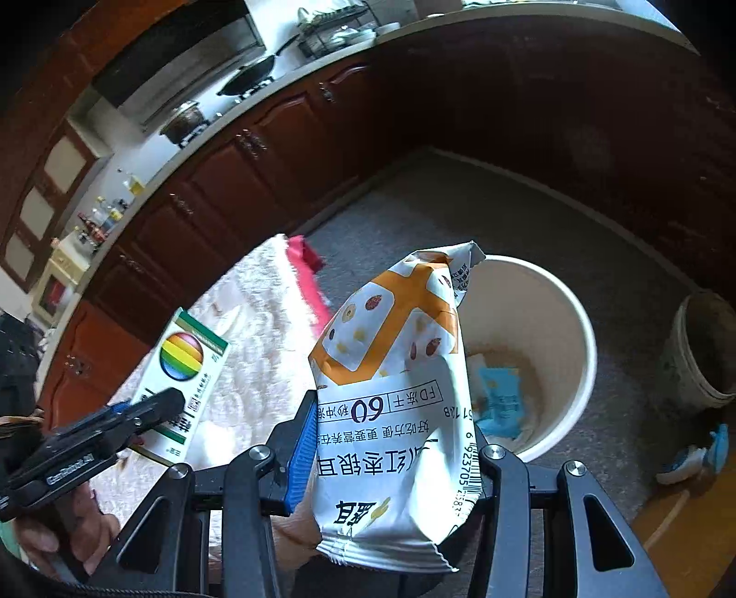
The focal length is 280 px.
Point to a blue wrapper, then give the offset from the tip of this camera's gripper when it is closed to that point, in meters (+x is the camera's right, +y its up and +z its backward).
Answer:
[498, 405], offset (0.217, -0.097, -0.309)

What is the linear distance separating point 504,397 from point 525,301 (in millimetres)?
175

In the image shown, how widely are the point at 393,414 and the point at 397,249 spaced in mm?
1098

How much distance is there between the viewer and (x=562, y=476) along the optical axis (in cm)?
6.2

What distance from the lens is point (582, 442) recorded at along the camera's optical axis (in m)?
0.51

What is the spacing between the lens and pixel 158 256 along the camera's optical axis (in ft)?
3.56

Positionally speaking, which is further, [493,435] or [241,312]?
[493,435]

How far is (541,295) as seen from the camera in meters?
0.32

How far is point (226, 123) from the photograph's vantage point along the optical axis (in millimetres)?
884

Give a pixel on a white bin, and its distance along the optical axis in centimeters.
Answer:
(552, 331), 33.6 centimeters

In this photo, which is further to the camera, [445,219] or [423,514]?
[445,219]

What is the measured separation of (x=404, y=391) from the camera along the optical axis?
0.309 ft

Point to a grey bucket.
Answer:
(704, 349)

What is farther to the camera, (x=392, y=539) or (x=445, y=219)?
(x=445, y=219)

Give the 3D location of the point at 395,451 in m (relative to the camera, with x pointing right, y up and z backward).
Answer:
(0.008, -0.040, -0.086)

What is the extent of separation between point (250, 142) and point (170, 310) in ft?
3.19

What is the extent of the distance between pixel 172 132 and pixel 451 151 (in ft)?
4.80

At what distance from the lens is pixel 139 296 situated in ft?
3.71

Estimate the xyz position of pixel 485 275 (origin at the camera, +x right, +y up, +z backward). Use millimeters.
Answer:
(158, 71, -365)

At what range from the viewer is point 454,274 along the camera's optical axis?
110mm
